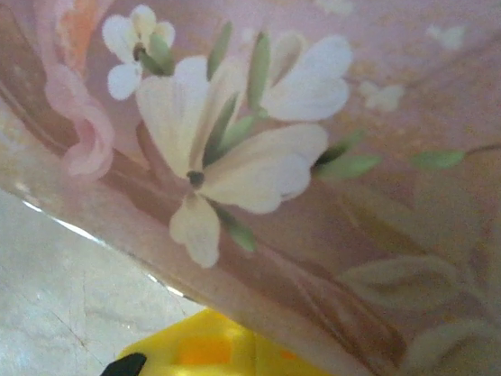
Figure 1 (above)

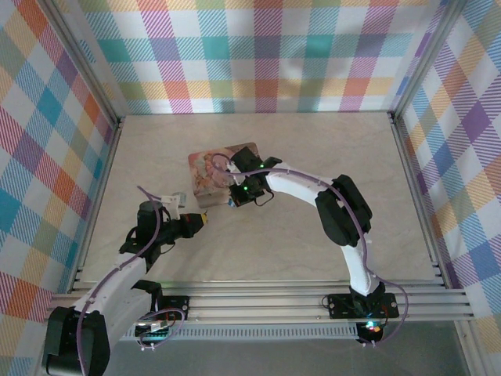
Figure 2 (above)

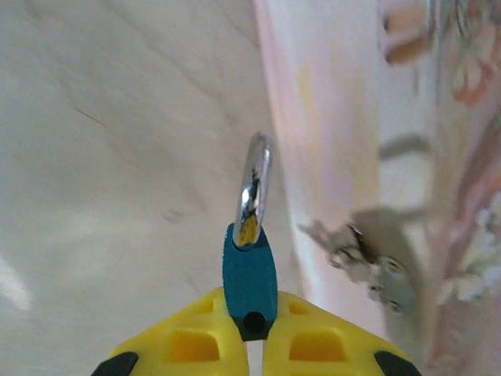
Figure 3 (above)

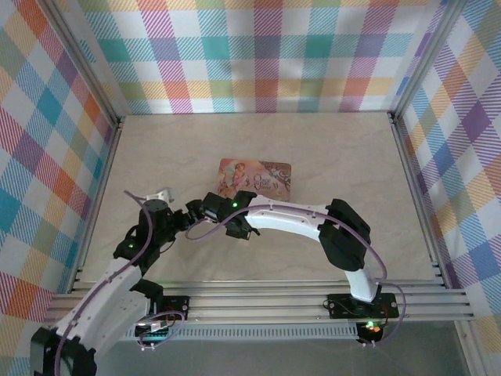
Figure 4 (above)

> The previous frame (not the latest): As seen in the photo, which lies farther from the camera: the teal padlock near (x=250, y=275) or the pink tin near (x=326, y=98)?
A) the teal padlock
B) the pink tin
B) the pink tin
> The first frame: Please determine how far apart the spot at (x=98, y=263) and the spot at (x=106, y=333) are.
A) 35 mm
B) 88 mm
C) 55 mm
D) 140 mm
A) 35 mm
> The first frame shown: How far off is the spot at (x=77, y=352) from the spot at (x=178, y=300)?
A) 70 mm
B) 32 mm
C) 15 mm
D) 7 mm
A) 70 mm
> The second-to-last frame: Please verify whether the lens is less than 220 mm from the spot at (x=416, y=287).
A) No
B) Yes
B) Yes
